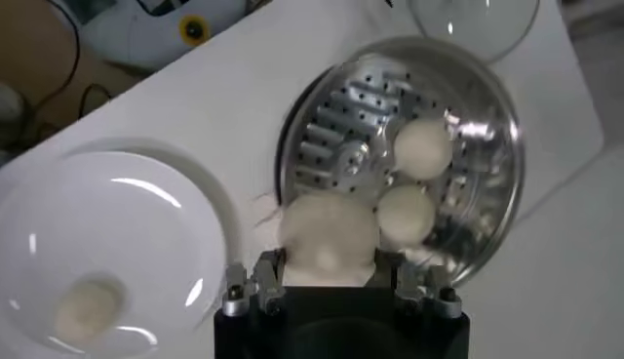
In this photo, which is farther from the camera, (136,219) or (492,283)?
(492,283)

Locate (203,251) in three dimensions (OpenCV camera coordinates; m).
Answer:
(-0.181, 0.113, 0.512)

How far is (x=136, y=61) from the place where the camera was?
90.7 centimetres

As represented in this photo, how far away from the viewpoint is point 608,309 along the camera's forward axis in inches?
29.62

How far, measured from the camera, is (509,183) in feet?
1.307

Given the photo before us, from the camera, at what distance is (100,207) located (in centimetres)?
47.3

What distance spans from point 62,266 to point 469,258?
22.67 inches

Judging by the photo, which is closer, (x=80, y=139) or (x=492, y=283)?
(x=80, y=139)

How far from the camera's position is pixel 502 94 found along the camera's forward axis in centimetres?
36.5

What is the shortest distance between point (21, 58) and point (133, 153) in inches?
38.92

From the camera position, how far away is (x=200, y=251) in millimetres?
512

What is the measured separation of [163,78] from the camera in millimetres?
478

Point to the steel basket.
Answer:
(478, 137)

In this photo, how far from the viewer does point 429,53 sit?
0.361 meters

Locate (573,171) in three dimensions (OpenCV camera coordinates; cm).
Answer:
(56.4, -2.1, 69.1)

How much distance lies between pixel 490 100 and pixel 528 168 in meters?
0.370

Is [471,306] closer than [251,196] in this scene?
No

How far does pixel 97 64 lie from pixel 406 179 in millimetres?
1174
